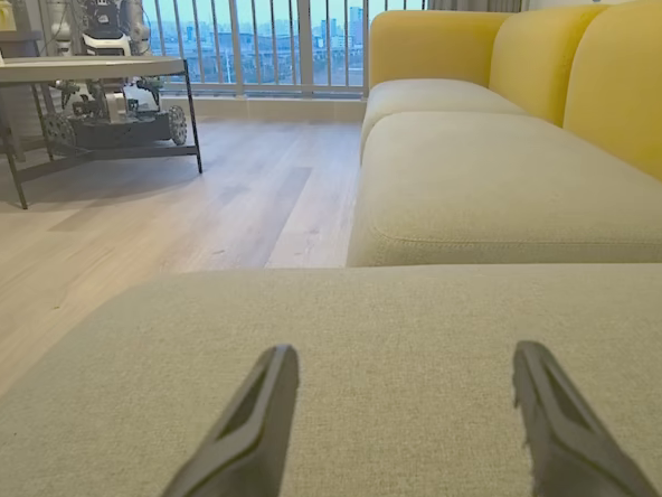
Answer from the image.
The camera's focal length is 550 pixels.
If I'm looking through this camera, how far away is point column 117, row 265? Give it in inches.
The depth is 60.6 in.
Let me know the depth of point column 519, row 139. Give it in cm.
120.0 cm or so.
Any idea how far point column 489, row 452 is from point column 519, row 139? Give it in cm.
104.7 cm or so.
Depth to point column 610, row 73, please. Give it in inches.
I'd say 51.8 in.
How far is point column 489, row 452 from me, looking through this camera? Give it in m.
Approximately 0.271 m.
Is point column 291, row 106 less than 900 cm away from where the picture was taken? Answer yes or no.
yes
